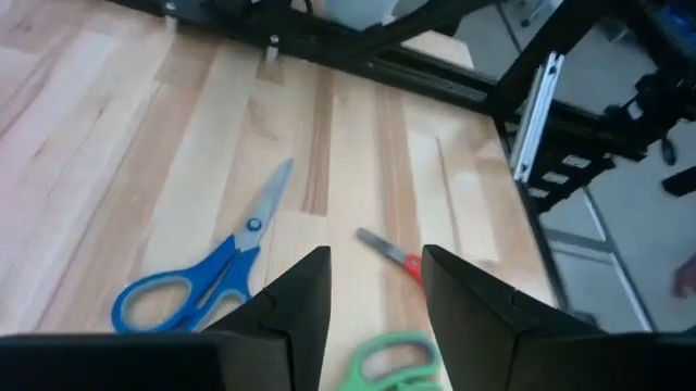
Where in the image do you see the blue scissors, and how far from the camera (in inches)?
(x=200, y=287), 9.1 in
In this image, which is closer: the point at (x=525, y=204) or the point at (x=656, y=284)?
point at (x=525, y=204)
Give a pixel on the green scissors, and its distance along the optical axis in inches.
(x=393, y=364), 10.0 in
